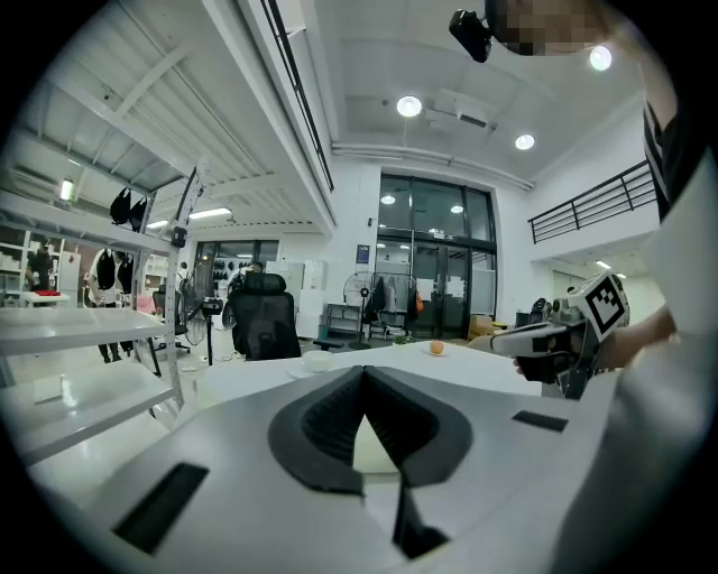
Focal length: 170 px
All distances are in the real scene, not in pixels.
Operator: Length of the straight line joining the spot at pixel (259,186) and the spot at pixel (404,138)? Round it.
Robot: about 3.8 m
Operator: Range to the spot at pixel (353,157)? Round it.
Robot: about 3.9 m
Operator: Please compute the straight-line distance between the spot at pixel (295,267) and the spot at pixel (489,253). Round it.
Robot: about 5.0 m
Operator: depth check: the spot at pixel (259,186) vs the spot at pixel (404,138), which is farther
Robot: the spot at pixel (404,138)
